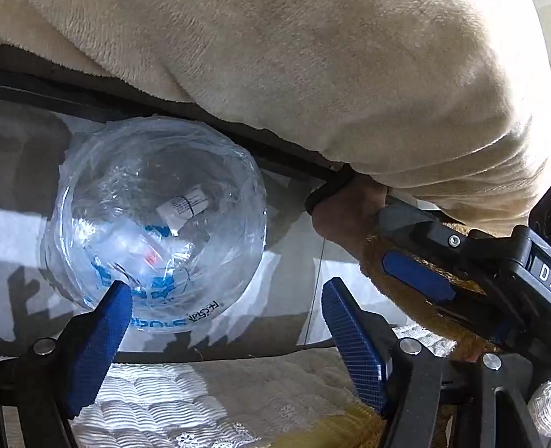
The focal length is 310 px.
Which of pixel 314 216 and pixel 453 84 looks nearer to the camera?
pixel 453 84

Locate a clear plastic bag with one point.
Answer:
[158,223]

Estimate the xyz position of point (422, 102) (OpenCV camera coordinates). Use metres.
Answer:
(0.070, -0.054, 0.124)

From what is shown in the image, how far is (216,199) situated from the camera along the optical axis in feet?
1.41

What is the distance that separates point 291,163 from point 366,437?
16.94 inches

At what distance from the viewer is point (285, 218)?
587mm

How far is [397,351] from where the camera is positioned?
77mm

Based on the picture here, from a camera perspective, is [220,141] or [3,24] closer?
[3,24]

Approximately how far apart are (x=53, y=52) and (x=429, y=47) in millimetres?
155

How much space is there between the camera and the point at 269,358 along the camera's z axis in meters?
0.45

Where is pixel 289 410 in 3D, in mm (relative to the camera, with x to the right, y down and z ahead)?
(23, 208, 303)

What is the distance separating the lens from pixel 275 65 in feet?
0.37

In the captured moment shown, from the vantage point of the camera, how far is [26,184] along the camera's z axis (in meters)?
0.32

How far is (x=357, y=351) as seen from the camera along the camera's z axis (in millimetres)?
87

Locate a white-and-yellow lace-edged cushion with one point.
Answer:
(177, 419)

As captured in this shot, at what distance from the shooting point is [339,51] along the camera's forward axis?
0.10 meters

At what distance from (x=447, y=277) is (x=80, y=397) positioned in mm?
215

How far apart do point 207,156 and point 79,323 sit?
320 millimetres

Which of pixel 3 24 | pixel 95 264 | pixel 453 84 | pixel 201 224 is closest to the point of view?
pixel 3 24
